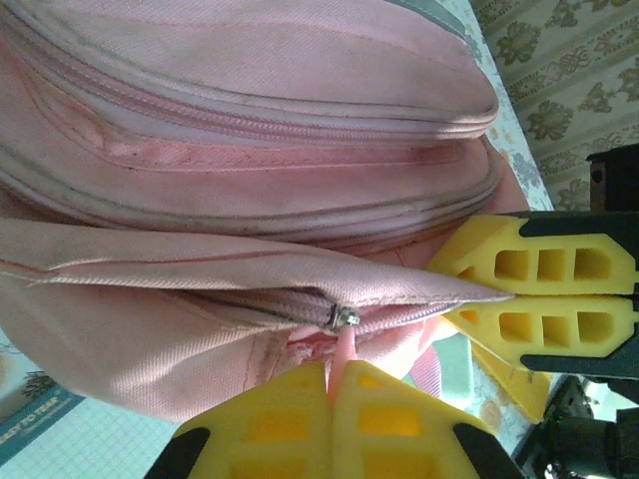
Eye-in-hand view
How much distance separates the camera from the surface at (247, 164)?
About 132 mm
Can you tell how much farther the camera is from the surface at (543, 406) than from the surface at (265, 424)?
About 394 mm
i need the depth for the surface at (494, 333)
About 134 mm
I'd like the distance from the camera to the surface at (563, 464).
About 454 mm
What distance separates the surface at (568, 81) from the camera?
About 611 mm
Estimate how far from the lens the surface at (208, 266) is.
About 101 mm
